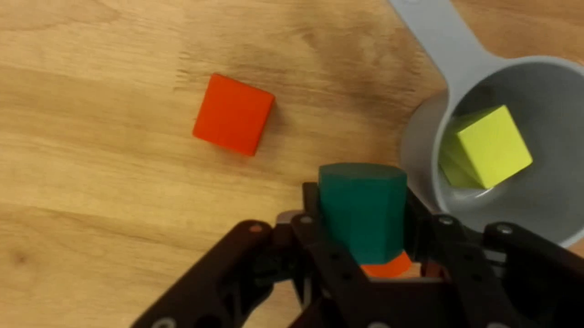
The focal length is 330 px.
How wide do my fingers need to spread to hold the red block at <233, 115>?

3.2 cm

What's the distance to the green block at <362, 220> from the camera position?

13.5 cm

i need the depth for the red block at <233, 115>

16.3 cm

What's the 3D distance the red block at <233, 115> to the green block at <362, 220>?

7.9 cm

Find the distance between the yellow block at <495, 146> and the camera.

16.7 cm

